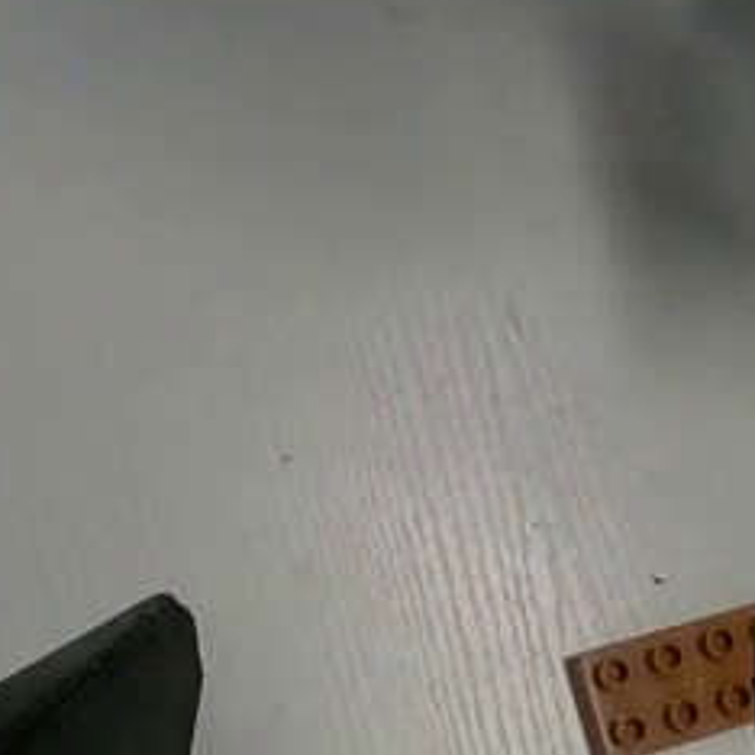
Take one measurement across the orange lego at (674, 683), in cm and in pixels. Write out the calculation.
Actual size ≈ 3.1 cm
Edge pixels: (659, 630), (690, 739)
Size in pixels = √((690 − 659)² + (739 − 630)²) = 113 px
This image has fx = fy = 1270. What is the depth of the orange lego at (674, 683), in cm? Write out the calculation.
Depth = focal length × actual size ÷ size in pixels = 1270 × 3.1 ÷ 113 = 34.8 cm
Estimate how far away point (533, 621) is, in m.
0.353
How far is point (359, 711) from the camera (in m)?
0.337
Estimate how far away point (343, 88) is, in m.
0.376
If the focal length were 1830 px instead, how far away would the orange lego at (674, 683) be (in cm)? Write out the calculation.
Depth = focal length × actual size ÷ size in pixels = 1830 × 3.1 ÷ 113 = 50.2 cm
